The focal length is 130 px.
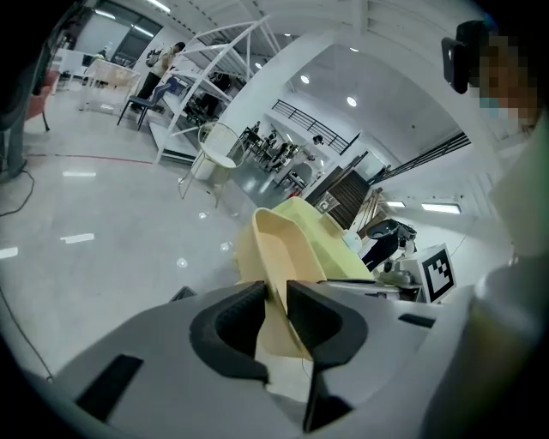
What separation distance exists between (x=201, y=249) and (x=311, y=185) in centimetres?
265.7

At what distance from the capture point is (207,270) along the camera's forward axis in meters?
0.780

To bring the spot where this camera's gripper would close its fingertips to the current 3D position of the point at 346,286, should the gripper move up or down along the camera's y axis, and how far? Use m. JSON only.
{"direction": "down", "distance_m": 0.030}

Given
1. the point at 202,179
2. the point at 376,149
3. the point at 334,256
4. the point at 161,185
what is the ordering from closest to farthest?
the point at 334,256, the point at 161,185, the point at 202,179, the point at 376,149

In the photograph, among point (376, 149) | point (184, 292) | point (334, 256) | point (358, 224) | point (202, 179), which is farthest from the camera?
point (376, 149)

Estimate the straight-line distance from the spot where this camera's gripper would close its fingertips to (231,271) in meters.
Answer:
0.931

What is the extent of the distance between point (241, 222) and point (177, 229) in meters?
0.704

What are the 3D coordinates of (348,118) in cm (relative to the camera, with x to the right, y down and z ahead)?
(383.7, -523.8, 517.9)

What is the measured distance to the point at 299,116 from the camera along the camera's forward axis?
5.927 meters

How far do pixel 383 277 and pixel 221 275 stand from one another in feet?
2.988

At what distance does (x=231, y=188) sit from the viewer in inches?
56.74

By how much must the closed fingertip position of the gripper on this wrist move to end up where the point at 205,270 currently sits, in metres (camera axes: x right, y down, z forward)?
(-0.469, 0.288, 0.660)

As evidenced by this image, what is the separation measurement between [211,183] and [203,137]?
618mm

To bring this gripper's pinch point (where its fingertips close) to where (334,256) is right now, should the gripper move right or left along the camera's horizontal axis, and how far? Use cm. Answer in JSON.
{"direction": "right", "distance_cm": 15.5}

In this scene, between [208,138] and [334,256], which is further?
[208,138]

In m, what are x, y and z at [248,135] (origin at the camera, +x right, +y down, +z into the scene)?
(-0.795, -2.547, 3.463)

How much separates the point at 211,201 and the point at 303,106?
7.804 m

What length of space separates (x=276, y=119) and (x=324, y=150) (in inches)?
130.22

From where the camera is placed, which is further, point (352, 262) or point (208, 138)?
point (208, 138)

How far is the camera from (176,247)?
2.384ft

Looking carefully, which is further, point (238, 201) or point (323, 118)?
point (323, 118)

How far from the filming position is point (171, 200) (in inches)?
37.67

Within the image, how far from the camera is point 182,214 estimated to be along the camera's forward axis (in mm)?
945

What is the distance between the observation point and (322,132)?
18.985ft

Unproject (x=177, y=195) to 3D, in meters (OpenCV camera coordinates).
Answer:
(-0.912, -0.220, 1.035)

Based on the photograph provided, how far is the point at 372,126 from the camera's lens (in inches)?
176.74

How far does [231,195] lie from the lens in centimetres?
145.1
